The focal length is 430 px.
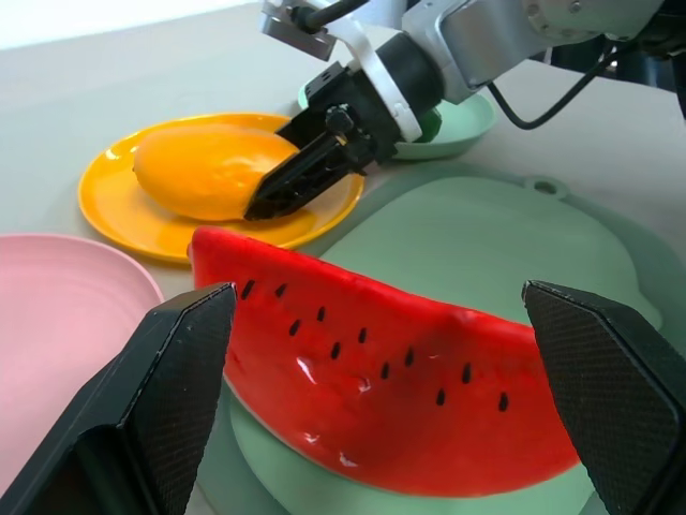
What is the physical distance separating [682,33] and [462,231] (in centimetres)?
15.7

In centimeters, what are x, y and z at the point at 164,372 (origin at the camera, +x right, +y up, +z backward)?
(-2.8, -1.8, -6.6)

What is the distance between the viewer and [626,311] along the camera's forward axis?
0.074 m

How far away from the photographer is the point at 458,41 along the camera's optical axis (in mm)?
238

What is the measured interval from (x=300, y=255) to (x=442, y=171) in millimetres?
248

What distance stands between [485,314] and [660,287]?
0.690 feet

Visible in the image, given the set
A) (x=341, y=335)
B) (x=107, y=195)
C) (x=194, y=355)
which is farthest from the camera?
(x=107, y=195)

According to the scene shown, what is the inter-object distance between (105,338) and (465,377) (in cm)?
17.4

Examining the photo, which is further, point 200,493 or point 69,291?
point 69,291

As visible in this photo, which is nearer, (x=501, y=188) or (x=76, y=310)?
(x=76, y=310)

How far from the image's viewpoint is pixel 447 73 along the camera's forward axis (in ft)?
0.821

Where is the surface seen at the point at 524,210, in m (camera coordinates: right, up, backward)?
(0.136, 0.037, -0.314)

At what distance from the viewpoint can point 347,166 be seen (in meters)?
0.258

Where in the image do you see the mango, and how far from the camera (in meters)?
(209, 170), 0.263 meters

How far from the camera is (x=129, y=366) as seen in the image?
64 mm

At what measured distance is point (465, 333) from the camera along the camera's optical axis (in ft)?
0.392

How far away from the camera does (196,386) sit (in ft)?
0.254

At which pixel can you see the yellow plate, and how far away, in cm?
[107,209], 28.2 cm

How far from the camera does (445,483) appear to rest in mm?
141
